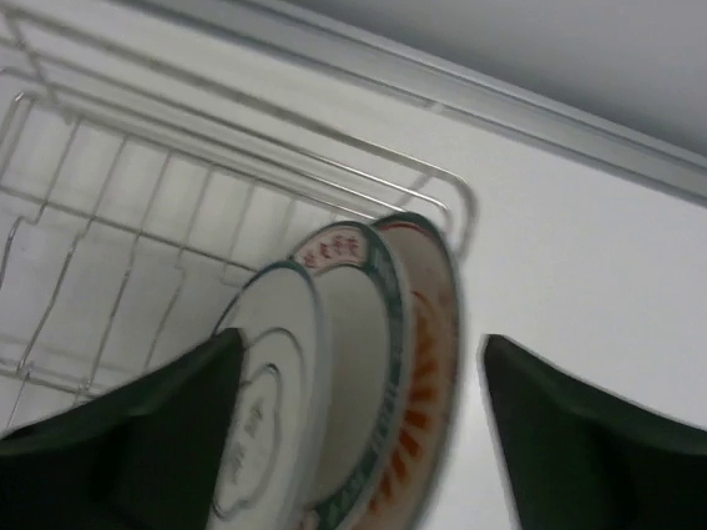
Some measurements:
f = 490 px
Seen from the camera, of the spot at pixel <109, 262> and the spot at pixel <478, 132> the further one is the spot at pixel <478, 132>.
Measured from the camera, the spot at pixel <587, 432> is 7.6 centimeters away.
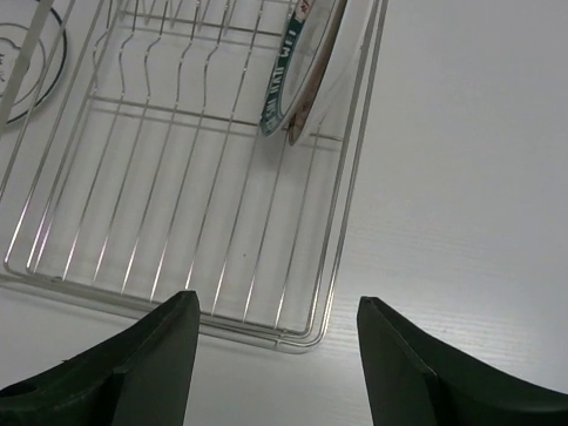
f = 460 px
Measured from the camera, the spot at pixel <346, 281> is 43.8 centimeters away.
